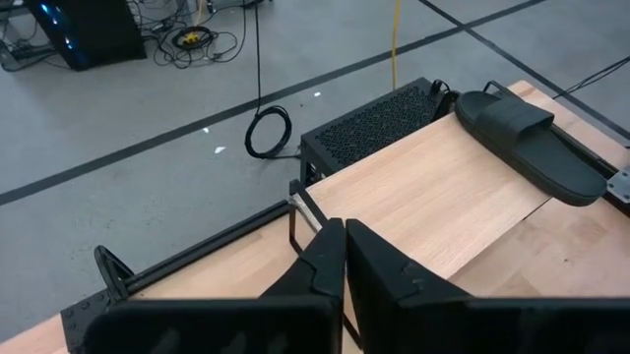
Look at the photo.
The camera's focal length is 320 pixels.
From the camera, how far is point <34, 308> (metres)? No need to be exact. approximately 1.25 m
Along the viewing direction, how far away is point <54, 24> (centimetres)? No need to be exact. approximately 185 cm
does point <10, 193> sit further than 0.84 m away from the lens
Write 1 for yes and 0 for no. 1
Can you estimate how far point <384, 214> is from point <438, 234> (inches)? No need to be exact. approximately 3 in
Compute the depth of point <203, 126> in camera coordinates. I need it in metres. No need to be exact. approximately 1.85 m
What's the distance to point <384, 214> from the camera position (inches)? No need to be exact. approximately 17 in
